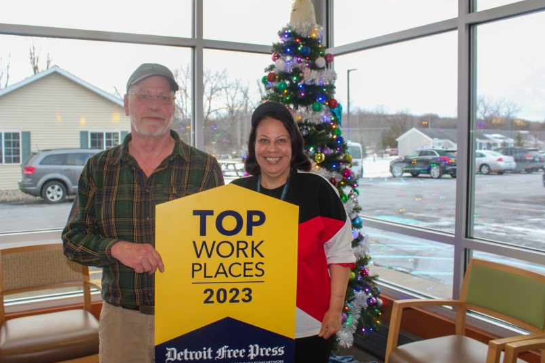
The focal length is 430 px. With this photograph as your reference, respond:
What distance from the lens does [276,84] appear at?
3285mm

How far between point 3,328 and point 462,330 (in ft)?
9.83

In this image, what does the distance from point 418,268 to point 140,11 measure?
132 inches

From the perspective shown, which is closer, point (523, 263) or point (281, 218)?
point (281, 218)

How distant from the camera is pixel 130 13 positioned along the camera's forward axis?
3746 millimetres

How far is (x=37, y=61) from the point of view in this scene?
351 centimetres

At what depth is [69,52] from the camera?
11.8 feet

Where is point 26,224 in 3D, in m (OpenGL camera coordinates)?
(-2.06, -0.36, -3.57)

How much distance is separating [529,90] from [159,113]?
259 cm

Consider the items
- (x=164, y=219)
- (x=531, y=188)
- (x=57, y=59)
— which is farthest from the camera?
(x=57, y=59)

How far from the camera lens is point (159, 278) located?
1280 millimetres

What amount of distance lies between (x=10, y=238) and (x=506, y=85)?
3977mm

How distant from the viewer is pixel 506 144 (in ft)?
10.3

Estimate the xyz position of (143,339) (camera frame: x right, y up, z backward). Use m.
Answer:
(-0.49, -0.59, -1.62)

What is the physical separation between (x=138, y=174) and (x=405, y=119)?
289 cm

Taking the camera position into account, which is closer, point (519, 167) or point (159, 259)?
point (159, 259)

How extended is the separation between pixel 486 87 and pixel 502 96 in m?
0.14

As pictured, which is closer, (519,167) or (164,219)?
(164,219)

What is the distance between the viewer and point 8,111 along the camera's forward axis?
11.4ft

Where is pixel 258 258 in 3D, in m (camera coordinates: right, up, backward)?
(-0.04, -0.24, -1.33)

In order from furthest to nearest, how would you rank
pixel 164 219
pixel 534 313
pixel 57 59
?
pixel 57 59, pixel 534 313, pixel 164 219

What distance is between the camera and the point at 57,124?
3622 millimetres

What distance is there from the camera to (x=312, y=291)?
5.18 ft
